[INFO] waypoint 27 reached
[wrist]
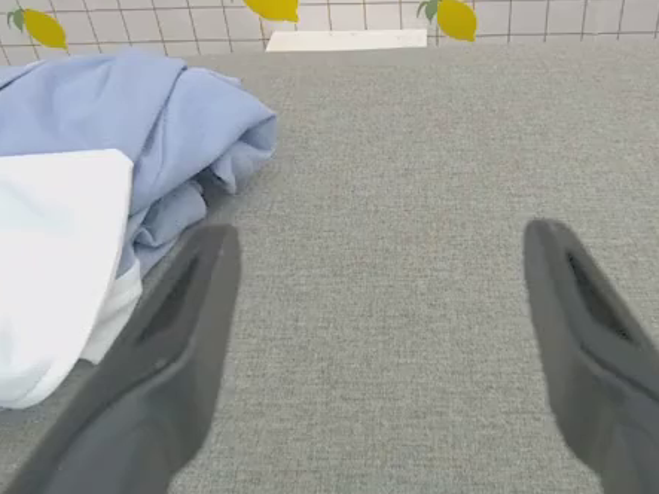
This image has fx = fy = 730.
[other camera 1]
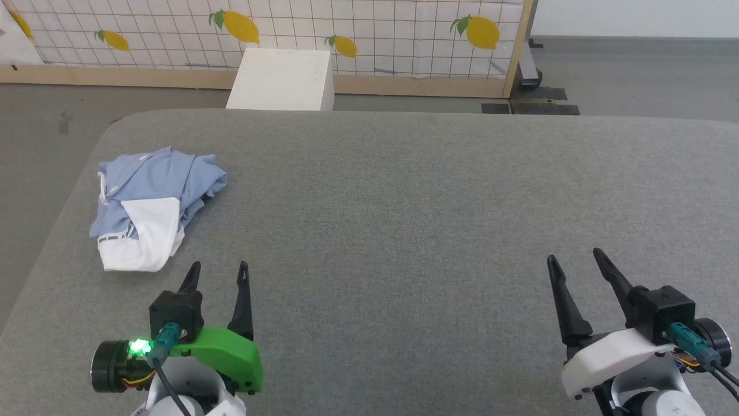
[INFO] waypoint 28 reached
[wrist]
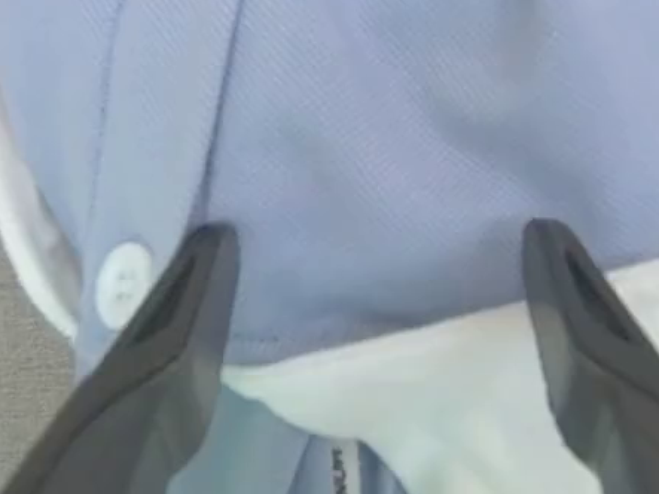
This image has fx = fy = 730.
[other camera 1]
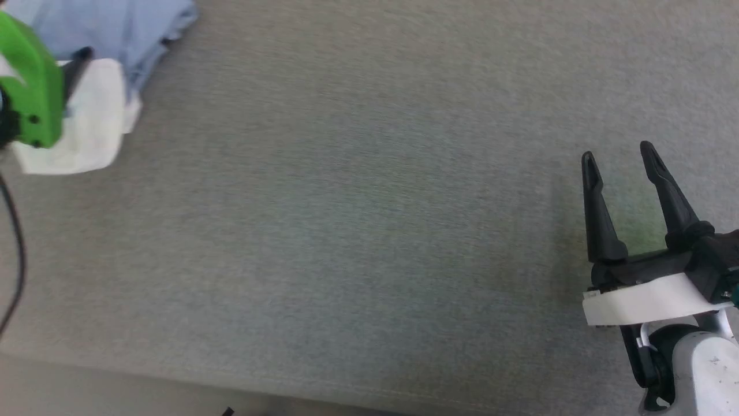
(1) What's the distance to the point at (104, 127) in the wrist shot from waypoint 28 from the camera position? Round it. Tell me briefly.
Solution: Approximately 12 cm.
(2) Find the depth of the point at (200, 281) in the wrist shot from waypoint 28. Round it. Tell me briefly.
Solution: Maybe 9 cm.
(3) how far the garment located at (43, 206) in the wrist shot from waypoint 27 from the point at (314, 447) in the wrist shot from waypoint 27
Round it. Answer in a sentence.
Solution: That's roughly 13 cm.
